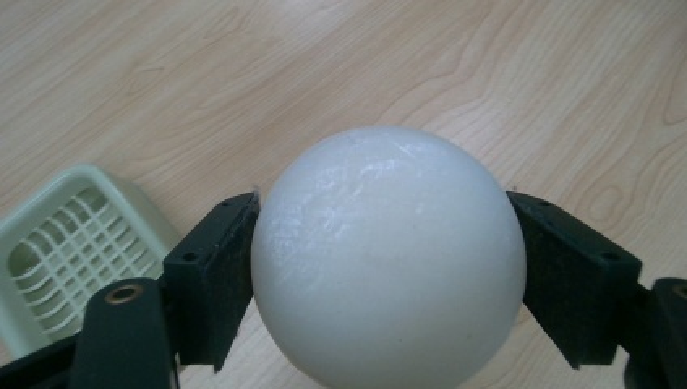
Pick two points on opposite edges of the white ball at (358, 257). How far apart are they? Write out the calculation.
Physical size ≈ 6.0 cm
Opposite edges: (253, 257), (524, 257)
Apparent size = 524 − 253 = 271 px
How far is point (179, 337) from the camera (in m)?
0.068
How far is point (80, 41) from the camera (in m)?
0.276
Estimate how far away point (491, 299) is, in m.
0.072
